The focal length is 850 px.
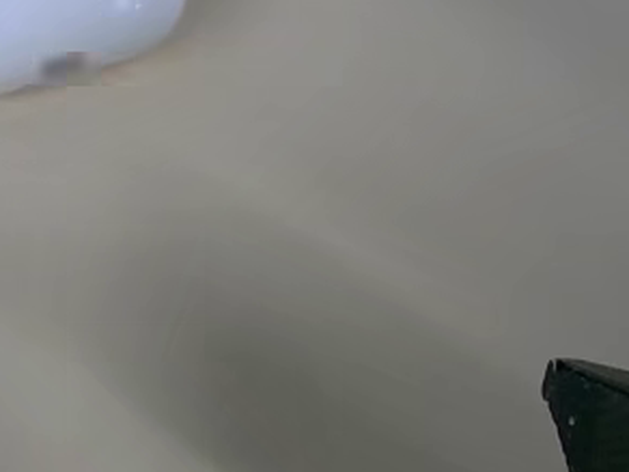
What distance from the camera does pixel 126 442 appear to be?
12.9cm

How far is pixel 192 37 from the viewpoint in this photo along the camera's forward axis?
16.7 centimetres

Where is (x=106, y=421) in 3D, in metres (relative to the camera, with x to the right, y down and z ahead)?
(-0.034, 0.030, 0.130)

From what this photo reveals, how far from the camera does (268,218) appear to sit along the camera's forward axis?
0.154m

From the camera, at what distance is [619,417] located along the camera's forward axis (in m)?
0.088

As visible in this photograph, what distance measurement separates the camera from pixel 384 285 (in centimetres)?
15.0

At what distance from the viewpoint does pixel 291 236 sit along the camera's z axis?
15.3 centimetres

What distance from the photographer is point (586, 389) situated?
9.6 cm

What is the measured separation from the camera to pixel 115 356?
13.7 centimetres

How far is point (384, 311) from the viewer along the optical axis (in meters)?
0.147
